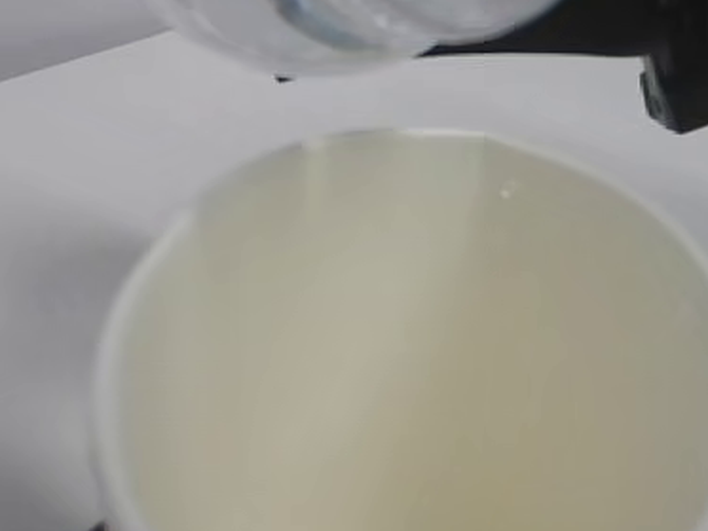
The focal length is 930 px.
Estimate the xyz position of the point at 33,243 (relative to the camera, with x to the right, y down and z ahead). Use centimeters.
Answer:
(-11.2, -0.8, 33.3)

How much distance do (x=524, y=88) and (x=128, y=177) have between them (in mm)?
239

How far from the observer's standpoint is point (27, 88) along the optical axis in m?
0.451

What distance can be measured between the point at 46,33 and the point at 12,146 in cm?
11.2

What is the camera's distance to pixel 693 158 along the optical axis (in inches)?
17.83

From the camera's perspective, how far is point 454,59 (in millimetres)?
548

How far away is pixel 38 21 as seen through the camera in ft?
1.569

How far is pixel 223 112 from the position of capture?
44.7cm

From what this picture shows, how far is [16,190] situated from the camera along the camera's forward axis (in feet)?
1.199

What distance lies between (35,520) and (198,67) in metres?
0.317

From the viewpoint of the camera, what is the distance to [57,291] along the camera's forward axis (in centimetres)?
31.0

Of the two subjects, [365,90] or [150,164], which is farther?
[365,90]

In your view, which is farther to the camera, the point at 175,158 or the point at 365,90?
the point at 365,90

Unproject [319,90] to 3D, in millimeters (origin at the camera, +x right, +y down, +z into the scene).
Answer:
(-17, -91, 485)

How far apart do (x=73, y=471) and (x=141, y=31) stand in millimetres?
351

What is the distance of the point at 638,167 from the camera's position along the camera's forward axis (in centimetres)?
43.8

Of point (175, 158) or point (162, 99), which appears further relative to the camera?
point (162, 99)
